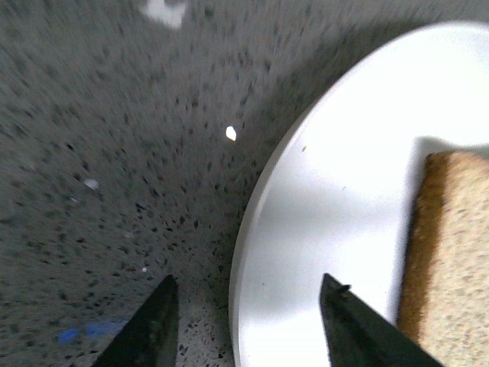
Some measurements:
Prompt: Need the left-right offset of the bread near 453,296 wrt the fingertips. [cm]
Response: 9.0 centimetres to the right

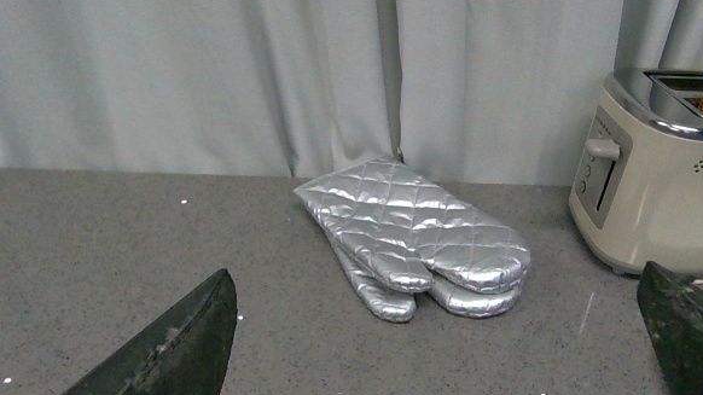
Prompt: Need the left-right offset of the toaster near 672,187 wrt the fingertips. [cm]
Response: 26.1 centimetres to the right

